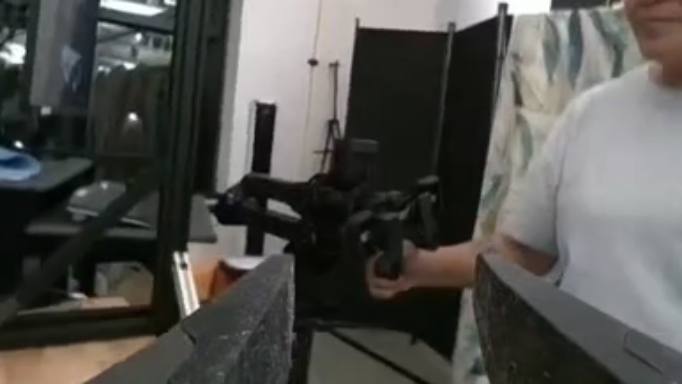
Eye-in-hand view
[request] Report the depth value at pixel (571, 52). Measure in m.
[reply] Maybe 2.253 m.
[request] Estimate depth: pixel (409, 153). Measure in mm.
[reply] About 2879 mm from the camera.
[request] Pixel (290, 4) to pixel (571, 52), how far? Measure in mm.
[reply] I get 1440 mm.
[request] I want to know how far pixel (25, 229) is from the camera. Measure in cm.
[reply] Maybe 106.1 cm.
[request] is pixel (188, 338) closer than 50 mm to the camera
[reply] No
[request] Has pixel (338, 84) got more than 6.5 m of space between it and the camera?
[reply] No
